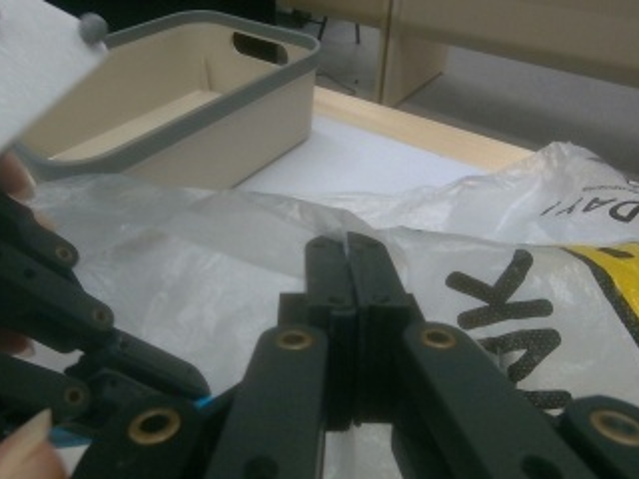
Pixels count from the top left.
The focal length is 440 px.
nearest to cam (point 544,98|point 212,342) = point 212,342
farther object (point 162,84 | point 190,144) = point 162,84
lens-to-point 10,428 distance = 9.7 centimeters
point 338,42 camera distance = 252.3 centimeters
